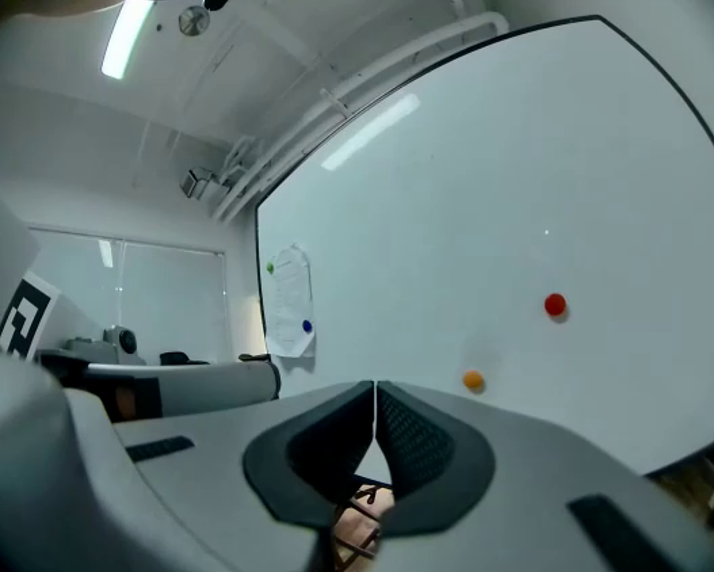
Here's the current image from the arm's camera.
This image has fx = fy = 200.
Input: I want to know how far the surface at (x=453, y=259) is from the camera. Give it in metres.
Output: approx. 0.296 metres
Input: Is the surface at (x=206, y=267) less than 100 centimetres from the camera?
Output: no
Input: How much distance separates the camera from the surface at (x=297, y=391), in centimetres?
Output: approx. 53.2 centimetres
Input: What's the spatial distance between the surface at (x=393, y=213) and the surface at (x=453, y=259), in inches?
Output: approx. 5.5 inches
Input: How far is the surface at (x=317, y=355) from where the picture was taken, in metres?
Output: approx. 0.479 metres
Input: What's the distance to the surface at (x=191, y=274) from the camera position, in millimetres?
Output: approx. 2027 millimetres
